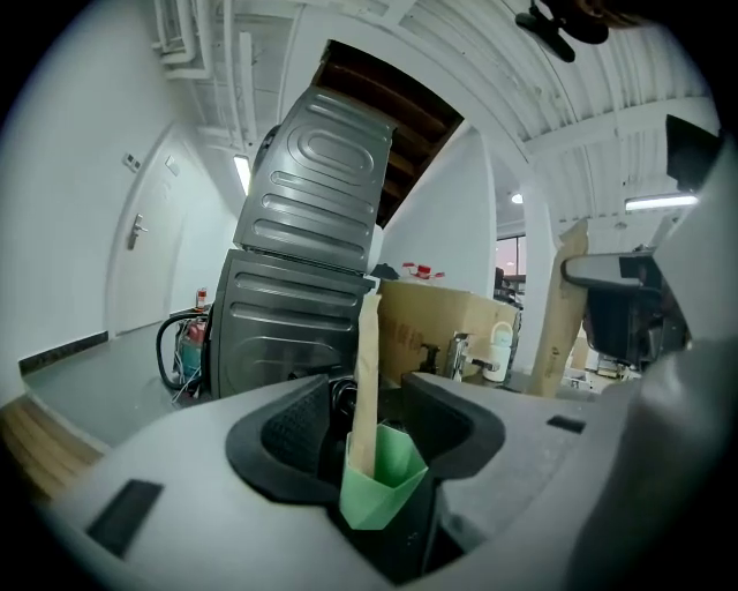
Question: From the camera, how far is point (306,274)? In m, please. Tell me briefly.
Answer: Close to 0.552m.

Question: Next: depth of point (444,177) minus depth of point (265,148). In m, please. Tell me briefly.
Answer: Something like 0.954m.

Question: What's nearer the camera in this picture, point (499,245) or point (370,167)? Tell me briefly.
Answer: Point (370,167).

Question: Please verify whether the lens is less than 1m from point (438,348).
Answer: yes

